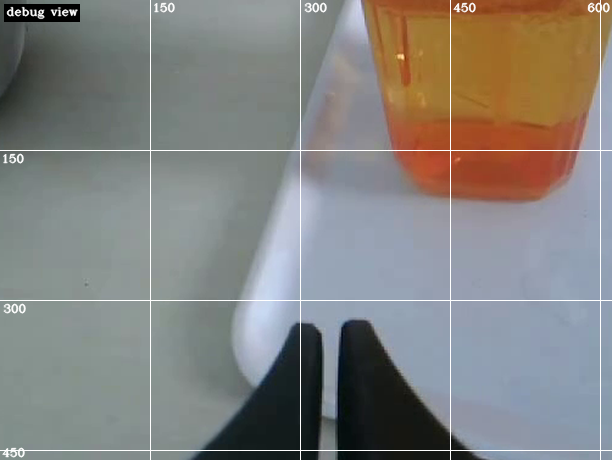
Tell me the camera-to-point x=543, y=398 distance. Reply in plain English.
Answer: 216 mm.
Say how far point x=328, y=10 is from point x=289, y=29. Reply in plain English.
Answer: Roughly 25 mm in a straight line.
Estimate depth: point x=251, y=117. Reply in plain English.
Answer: That's 315 mm.
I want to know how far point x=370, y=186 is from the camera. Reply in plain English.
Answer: Point x=370, y=186 sits about 277 mm away.
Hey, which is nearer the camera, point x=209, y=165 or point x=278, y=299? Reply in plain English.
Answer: I'd say point x=278, y=299.
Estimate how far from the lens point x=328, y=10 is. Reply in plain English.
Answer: It's 341 mm away.
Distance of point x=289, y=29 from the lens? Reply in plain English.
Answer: It's roughly 340 mm from the lens.
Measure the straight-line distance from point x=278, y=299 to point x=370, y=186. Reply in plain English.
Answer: ~67 mm
